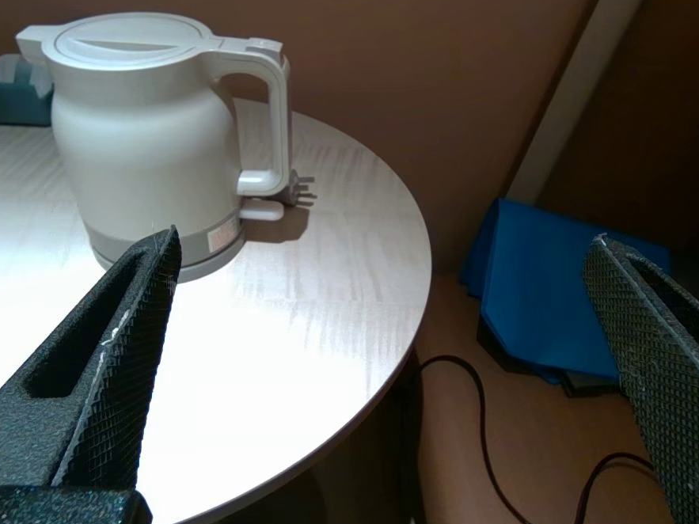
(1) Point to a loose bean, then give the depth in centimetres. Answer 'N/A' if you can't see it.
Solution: N/A
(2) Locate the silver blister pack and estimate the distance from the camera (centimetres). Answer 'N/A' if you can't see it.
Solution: N/A
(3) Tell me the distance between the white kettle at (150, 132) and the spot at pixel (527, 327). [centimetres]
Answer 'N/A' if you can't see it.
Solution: 54.9
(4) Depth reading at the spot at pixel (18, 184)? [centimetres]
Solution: 49.0
